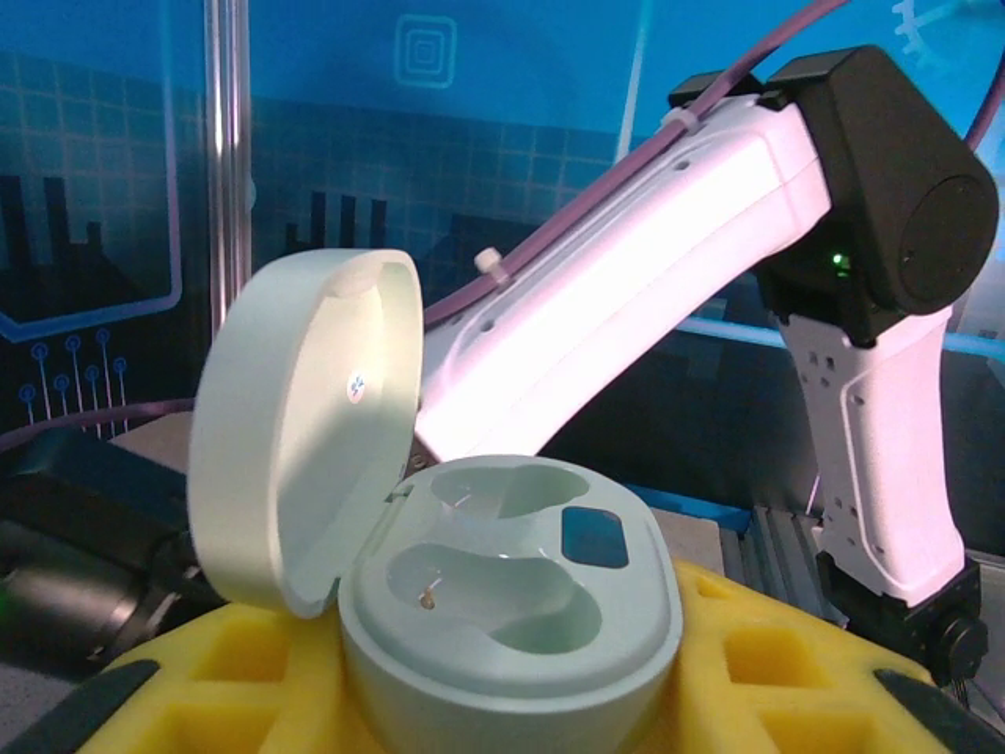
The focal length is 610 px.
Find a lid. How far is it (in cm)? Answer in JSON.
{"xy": [311, 373], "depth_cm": 7.5}
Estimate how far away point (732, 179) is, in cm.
21.8
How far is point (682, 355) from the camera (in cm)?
71.6
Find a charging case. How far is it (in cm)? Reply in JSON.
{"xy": [500, 585], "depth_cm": 7.1}
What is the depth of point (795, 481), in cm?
72.0
